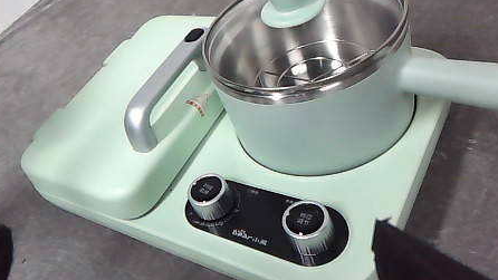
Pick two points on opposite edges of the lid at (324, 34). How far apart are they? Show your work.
Real size ≈ 15.6 cm
Edges: (208, 34), (404, 34)
Size in pixels = 404 - 208 = 196 px
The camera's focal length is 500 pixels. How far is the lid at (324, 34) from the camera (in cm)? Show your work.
Depth = focal length · real size / size in pixels = 500 · 15.6 / 196 = 39.8 cm
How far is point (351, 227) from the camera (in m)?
0.35
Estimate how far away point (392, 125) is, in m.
0.38
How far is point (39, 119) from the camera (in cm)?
70.7
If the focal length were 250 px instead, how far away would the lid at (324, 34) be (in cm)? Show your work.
Depth = focal length · real size / size in pixels = 250 · 15.6 / 196 = 19.9 cm
